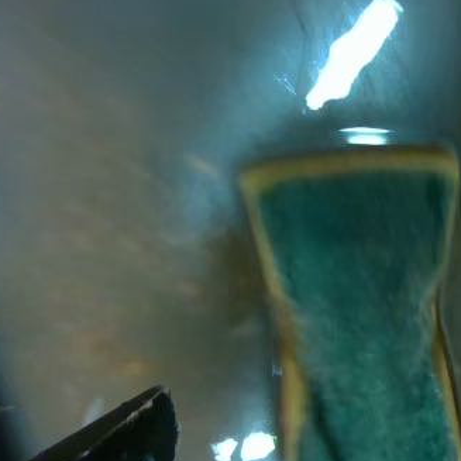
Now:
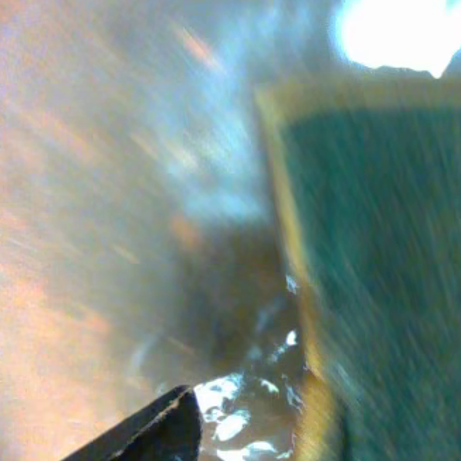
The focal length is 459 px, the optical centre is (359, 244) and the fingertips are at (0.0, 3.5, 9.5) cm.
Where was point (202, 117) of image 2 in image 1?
[202, 204]
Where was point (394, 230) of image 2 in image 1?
[334, 259]
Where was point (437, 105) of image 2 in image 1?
[351, 173]
